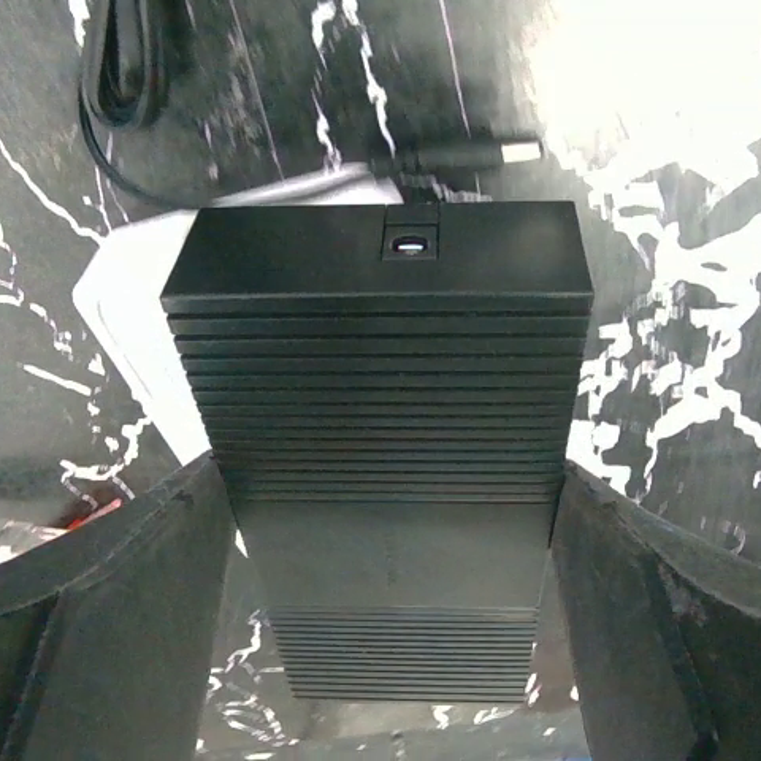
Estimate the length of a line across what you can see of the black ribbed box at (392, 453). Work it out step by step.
Real size: about 6.2 cm
Opposite edges: (215, 457), (562, 451)
Size in the image = sqrt((562 - 215)^2 + (457 - 451)^2) = 347 px
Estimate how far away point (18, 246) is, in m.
0.156
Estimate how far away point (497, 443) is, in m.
0.118
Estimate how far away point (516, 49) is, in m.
0.133
